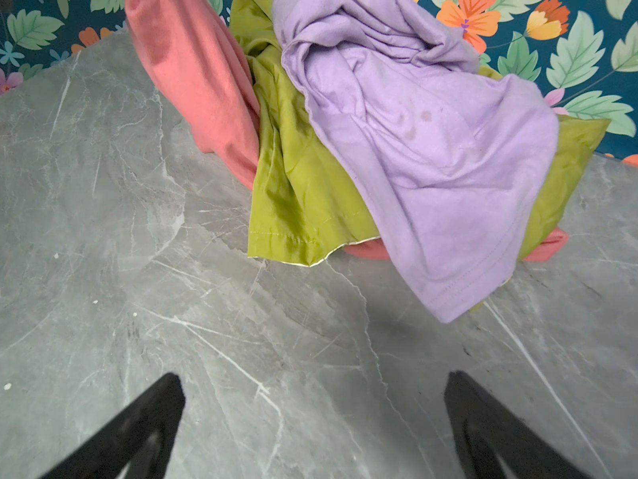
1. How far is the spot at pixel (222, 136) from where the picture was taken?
About 199mm from the camera.
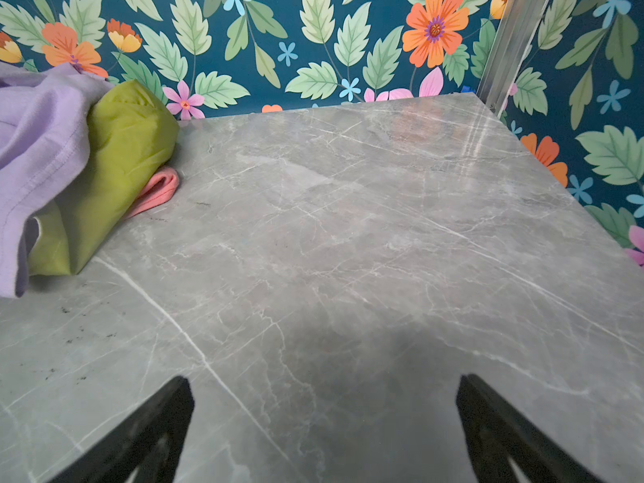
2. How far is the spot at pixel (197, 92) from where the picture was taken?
About 400mm from the camera.
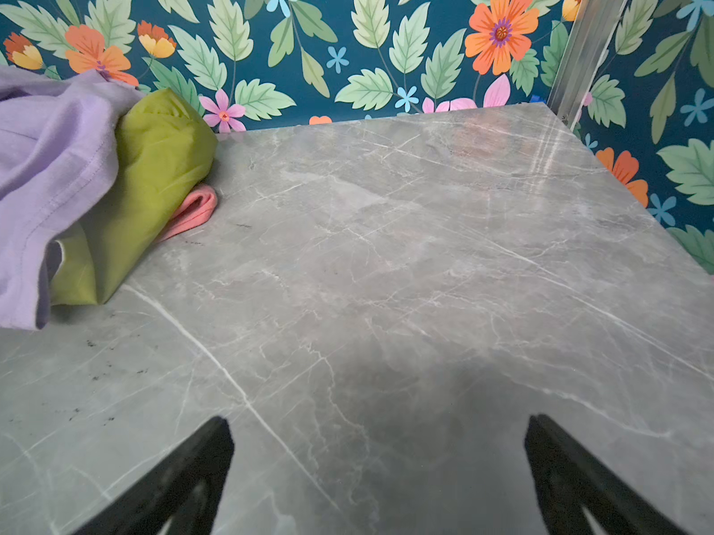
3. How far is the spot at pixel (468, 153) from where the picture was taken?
About 322mm from the camera.
